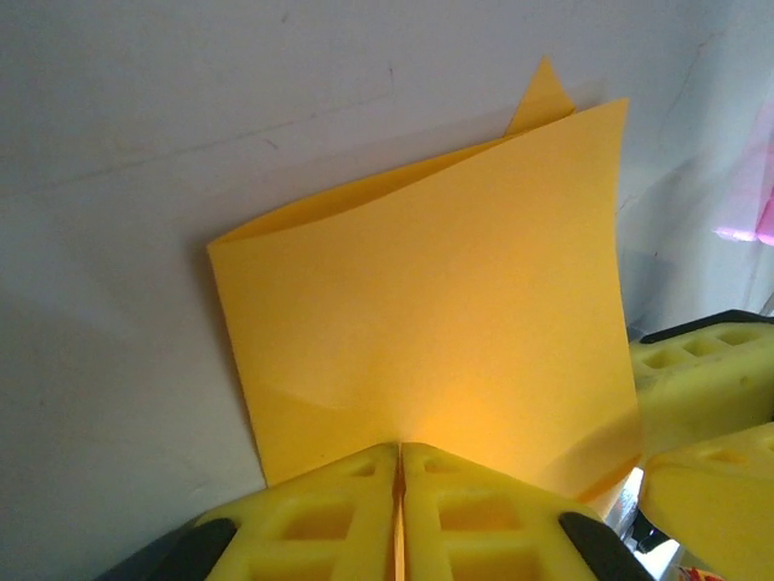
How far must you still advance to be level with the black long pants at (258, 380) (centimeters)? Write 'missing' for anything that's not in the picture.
missing

